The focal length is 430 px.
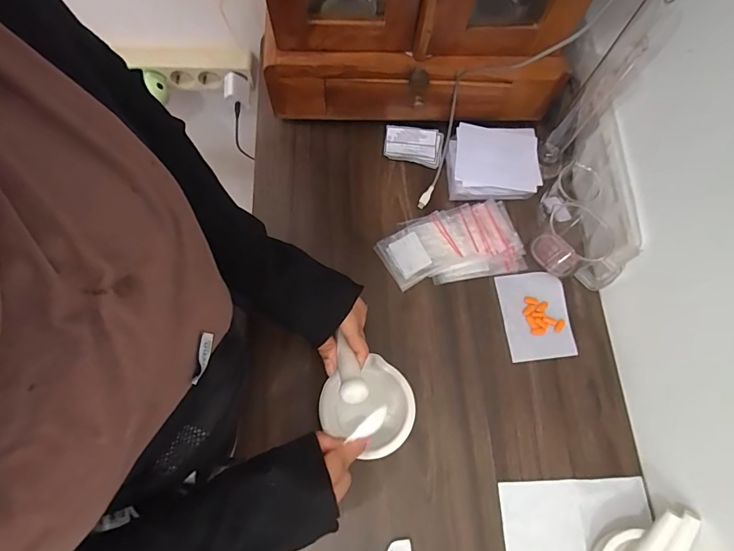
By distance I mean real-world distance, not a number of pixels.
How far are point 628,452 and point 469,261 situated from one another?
0.284 metres

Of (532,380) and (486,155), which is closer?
(532,380)

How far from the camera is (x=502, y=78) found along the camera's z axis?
0.540 meters

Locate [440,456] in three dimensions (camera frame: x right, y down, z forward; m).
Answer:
(0.083, 0.204, 0.486)

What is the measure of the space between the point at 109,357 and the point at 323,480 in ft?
0.648

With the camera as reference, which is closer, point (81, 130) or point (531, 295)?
point (81, 130)

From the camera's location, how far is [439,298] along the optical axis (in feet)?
1.811

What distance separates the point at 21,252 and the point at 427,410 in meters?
0.428

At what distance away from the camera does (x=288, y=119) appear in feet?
2.020

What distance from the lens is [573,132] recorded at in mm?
571

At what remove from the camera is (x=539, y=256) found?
557 mm

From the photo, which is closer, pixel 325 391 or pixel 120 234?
pixel 120 234

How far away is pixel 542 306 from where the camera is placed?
0.546m

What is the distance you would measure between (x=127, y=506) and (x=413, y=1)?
55.7 cm

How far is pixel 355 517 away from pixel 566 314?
34.8 cm

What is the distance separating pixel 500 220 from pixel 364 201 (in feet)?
0.595

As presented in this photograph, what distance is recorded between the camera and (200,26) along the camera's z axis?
2.248 ft

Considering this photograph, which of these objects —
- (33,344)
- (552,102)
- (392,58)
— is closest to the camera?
(33,344)

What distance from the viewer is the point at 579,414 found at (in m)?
0.503

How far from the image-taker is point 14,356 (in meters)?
0.183

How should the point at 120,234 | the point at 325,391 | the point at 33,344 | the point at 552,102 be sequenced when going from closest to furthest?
the point at 33,344
the point at 120,234
the point at 325,391
the point at 552,102

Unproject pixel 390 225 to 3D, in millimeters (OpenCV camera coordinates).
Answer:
(31, -67, 576)

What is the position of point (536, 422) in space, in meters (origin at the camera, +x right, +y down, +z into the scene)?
(0.196, 0.170, 0.501)
